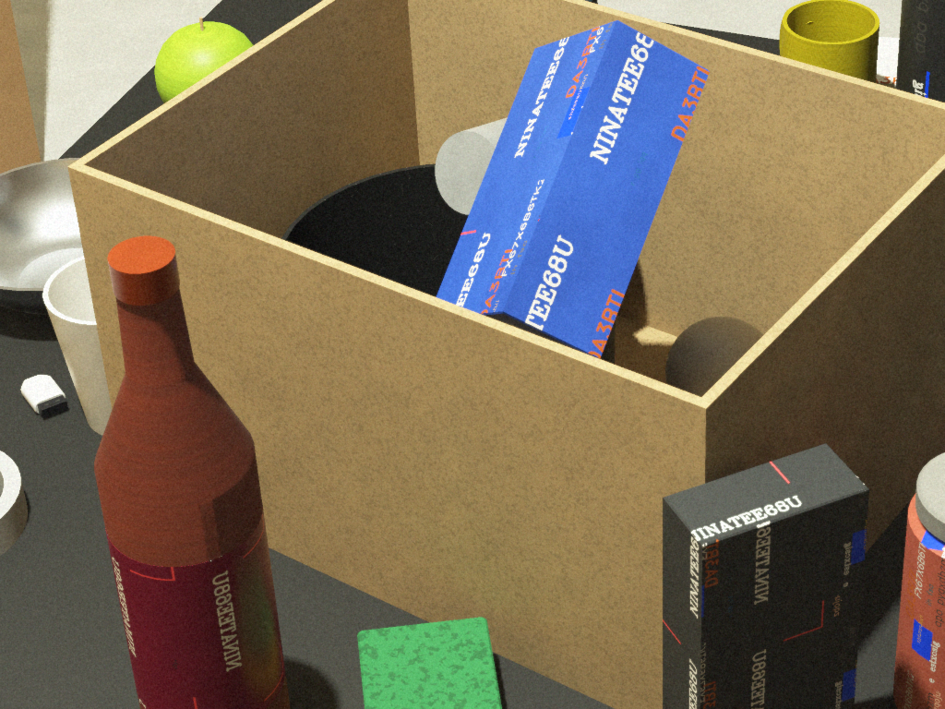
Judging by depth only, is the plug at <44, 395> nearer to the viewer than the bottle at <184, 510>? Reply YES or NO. NO
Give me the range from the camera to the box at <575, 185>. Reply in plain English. Looks like 114.9 cm.
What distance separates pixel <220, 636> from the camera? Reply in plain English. 109.4 cm or so.
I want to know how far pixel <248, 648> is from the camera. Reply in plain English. 111.0 cm from the camera.
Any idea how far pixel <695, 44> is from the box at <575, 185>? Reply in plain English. The distance is about 19.8 cm.
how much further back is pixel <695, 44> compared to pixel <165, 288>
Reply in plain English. The gap is 30.5 cm.
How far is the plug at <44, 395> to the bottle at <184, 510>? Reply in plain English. Estimated: 39.2 cm.
